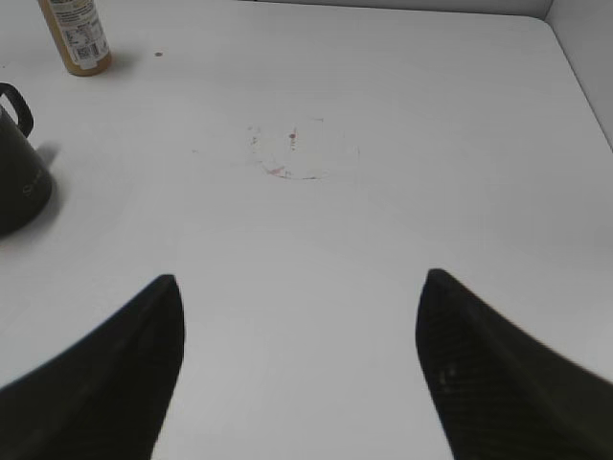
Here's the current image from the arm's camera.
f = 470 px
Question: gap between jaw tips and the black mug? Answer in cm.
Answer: 33.7 cm, roughly.

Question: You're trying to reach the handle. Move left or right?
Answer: Left for the handle.

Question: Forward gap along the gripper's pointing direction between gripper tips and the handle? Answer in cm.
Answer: 33.3 cm from the fingertips.

